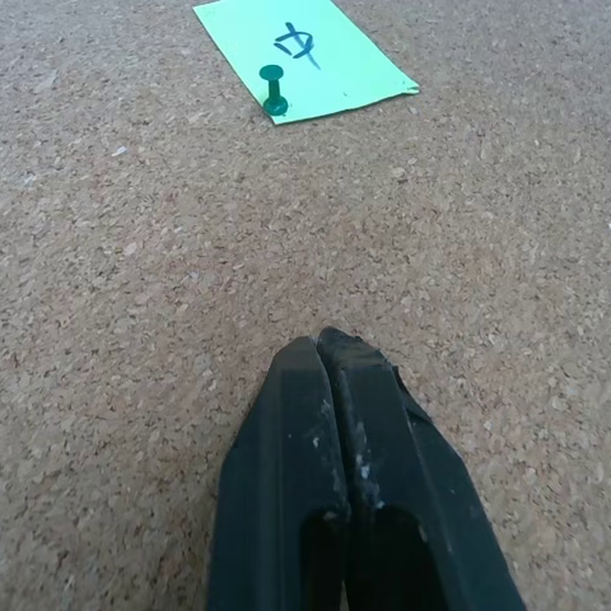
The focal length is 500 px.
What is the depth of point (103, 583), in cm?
8.0
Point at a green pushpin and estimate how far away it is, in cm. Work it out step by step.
Pixel: (273, 93)
Opposite edges: (272, 65), (276, 114)
Size in the image = √((276 − 272)² + (114 − 65)²) = 49 px
Real size ≈ 1.3 cm
Depth = focal length × real size ÷ size in the image = 500 × 1.3 ÷ 49 = 13.3 cm
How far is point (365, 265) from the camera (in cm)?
11.8
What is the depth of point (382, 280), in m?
0.12
